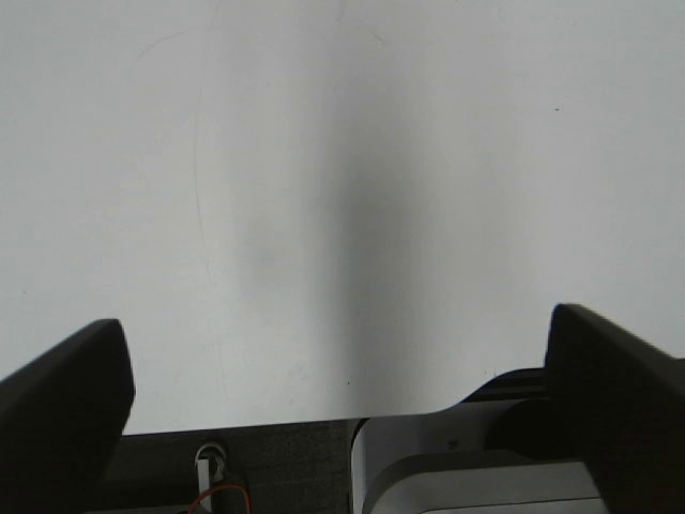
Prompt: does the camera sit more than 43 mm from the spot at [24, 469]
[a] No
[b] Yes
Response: b

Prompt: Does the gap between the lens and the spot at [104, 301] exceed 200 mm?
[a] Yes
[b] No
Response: a

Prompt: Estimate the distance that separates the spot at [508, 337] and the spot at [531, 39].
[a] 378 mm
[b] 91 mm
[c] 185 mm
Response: c

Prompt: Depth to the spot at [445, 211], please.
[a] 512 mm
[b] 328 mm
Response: b

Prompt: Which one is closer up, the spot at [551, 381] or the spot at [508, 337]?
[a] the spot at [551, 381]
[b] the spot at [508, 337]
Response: a

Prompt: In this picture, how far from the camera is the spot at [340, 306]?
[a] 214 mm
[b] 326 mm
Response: b

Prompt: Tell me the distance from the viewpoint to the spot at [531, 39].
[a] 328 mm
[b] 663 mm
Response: a

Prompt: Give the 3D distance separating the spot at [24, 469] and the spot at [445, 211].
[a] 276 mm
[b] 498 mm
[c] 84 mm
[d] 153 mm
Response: a

